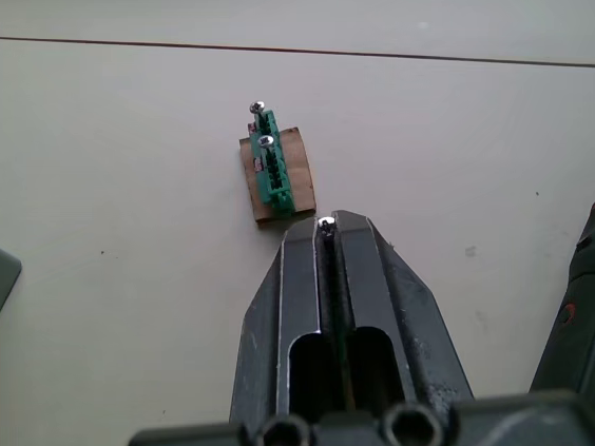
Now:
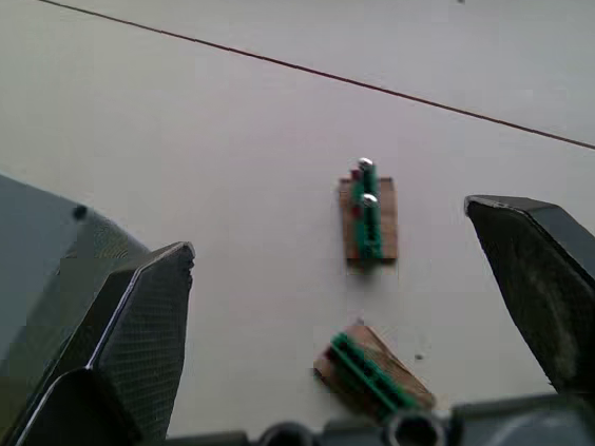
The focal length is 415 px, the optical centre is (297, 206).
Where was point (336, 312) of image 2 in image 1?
[254, 282]
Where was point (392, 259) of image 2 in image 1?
[311, 211]
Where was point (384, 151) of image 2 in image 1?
[287, 105]
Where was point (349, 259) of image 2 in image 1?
[260, 221]
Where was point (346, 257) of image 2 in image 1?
[256, 219]
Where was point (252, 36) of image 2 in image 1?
[130, 26]
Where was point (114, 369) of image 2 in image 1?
on the gripper
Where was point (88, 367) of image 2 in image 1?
on the gripper
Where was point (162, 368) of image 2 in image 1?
on the gripper
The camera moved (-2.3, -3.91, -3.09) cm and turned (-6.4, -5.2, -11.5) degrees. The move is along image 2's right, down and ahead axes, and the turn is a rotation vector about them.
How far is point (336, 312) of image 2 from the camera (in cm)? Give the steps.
Match in image 1: (254, 282)
Lens distortion: small
Corrected for the turn = (254, 282) rotated by (6.4, 5.2, 11.5) degrees = (283, 229)
Shift in y = 229 - 312 = -83 px
Pixels from centre = 229 - 206 = 23 px
Depth = (focal length * move down - pixels from centre * move ahead) / shift = (415 * (-3.91) - 23 * (-3.09)) / (-83) = (-1622.65 - (-71.07)) / (-83) = -1551.58 / (-83) = 18.7 cm
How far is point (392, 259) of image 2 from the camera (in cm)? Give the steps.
Match in image 1: (311, 211)
Lens distortion: small
Corrected for the turn = (311, 211) rotated by (6.4, 5.2, 11.5) degrees = (352, 171)
Shift in y = 171 - 259 = -88 px
Pixels from centre = 171 - 206 = -35 px
Depth = (focal length * move down - pixels from centre * move ahead) / shift = (415 * (-3.91) - (-35) * (-3.09)) / (-88) = (-1622.65 - 108.15) / (-88) = -1730.8 / (-88) = 19.7 cm
